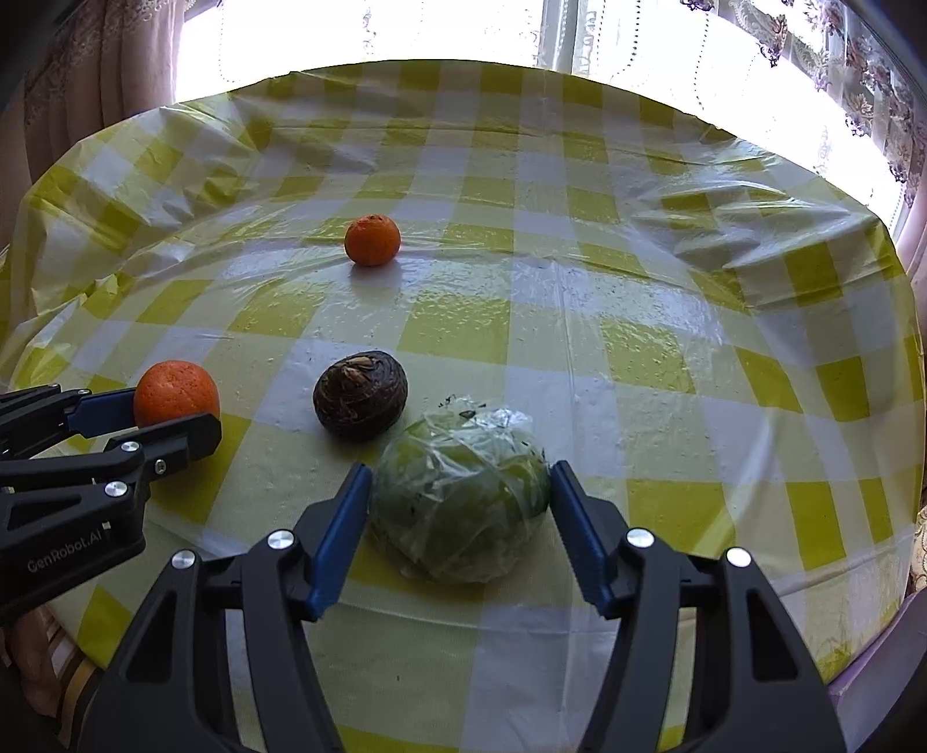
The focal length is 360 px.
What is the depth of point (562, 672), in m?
0.086
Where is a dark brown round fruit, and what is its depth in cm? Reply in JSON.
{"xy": [360, 394], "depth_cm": 13.3}
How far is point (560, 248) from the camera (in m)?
0.266
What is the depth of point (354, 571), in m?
0.108
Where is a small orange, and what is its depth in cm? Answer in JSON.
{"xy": [372, 239], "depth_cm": 21.5}
